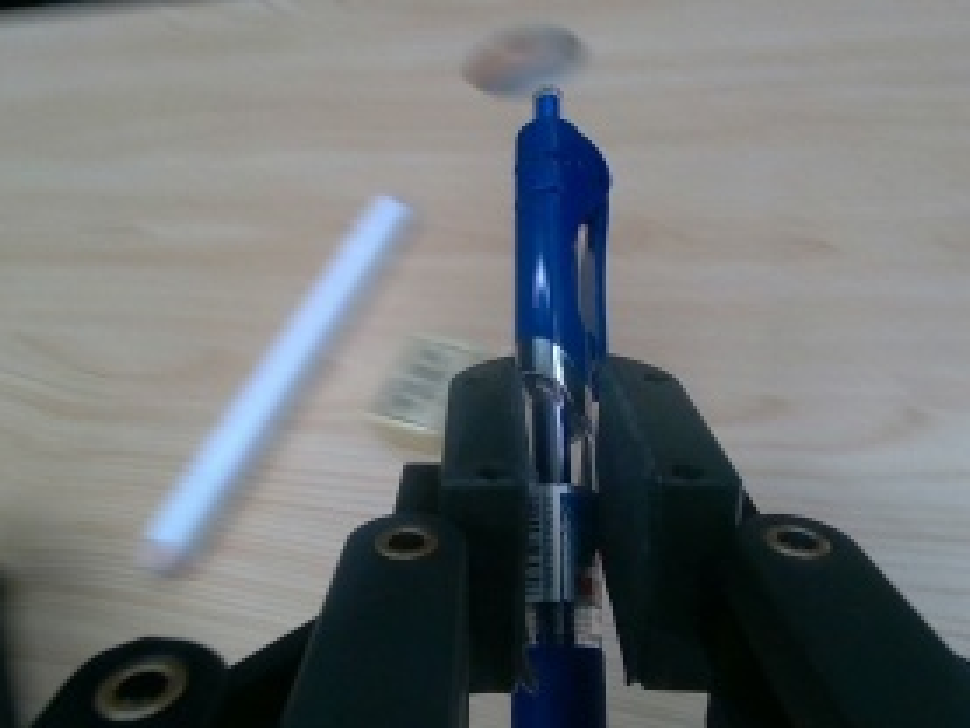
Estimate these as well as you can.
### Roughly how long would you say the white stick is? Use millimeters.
roughly 142 mm

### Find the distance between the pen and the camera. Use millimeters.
roughly 107 mm

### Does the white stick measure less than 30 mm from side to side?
yes

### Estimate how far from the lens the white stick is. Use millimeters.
roughly 234 mm

